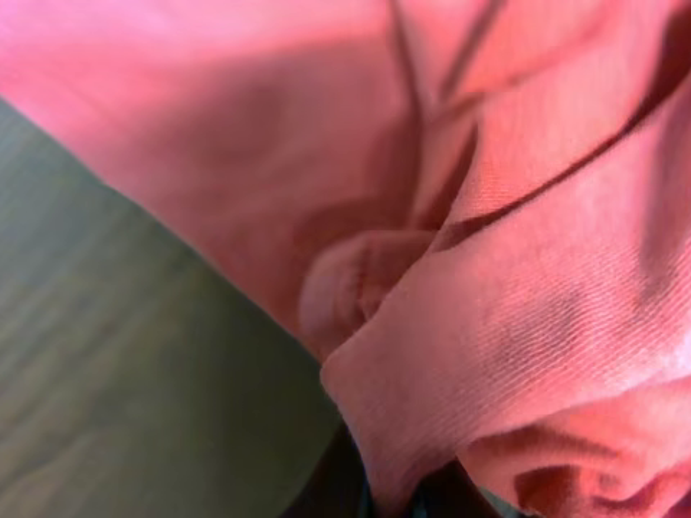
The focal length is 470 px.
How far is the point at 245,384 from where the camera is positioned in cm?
14.6

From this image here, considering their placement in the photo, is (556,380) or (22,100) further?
(22,100)

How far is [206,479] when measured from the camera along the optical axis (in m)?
0.15

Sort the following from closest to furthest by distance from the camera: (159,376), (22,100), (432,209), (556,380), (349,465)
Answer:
(349,465) < (556,380) < (432,209) < (159,376) < (22,100)

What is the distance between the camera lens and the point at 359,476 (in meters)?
0.07

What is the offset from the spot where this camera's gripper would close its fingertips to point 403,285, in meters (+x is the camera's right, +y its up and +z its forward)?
(0.006, 0.028, 0.014)

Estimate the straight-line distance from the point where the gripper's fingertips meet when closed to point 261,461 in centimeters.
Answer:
6.2

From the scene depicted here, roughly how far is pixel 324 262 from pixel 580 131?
0.258 feet

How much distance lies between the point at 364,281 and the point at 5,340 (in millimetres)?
137

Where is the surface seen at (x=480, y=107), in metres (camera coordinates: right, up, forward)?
(0.037, 0.041, 0.125)

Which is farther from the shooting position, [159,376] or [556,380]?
[159,376]

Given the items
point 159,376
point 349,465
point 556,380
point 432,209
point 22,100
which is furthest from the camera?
point 22,100

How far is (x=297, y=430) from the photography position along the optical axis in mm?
139

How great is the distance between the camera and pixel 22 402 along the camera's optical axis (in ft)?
0.56

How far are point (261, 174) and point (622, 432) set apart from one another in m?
0.12

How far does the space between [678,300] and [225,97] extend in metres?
0.15

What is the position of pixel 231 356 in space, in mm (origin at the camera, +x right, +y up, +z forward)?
(-35, -30, 150)

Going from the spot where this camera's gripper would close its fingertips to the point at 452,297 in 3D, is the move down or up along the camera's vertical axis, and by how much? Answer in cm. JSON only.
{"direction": "up", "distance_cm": 2.6}

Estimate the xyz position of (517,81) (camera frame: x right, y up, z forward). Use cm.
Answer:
(4.7, 4.9, 12.4)

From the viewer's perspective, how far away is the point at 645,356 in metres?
0.09

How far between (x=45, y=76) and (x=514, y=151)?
0.18 metres

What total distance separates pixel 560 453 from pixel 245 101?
140 mm

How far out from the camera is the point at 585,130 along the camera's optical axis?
114mm

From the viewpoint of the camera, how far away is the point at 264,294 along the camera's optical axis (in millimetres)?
147

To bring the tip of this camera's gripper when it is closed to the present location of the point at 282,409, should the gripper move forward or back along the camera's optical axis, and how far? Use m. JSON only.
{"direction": "forward", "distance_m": 0.047}

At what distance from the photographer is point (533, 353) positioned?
9.0cm

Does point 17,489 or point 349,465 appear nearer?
point 349,465
